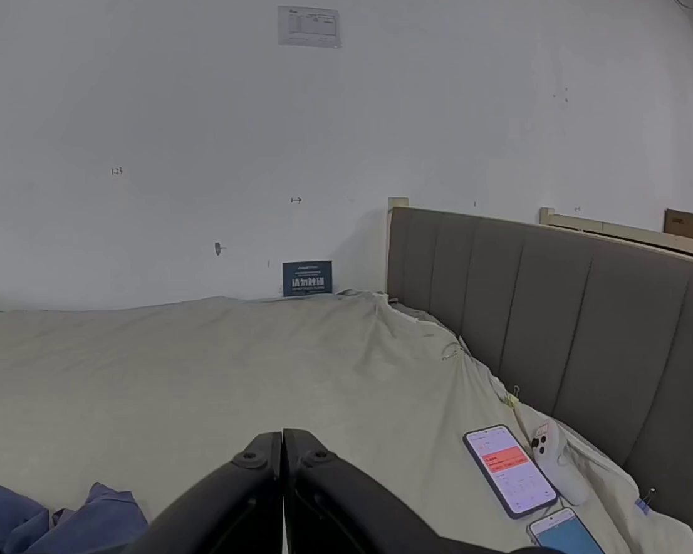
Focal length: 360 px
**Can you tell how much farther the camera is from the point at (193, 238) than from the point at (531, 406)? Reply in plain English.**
The camera's distance to the point at (193, 238) is greater than its distance to the point at (531, 406) by 55 cm.

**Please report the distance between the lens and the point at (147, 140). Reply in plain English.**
In camera coordinates, the point at (147, 140) has a depth of 99 cm.

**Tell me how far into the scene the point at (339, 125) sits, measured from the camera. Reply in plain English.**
In this image, the depth of the point at (339, 125) is roughly 118 cm.

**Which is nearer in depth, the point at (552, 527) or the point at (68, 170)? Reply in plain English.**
Of the point at (552, 527) and the point at (68, 170), the one in front from the camera's view is the point at (552, 527).

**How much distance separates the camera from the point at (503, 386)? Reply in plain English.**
The estimated depth of the point at (503, 386) from the camera is 59 cm.

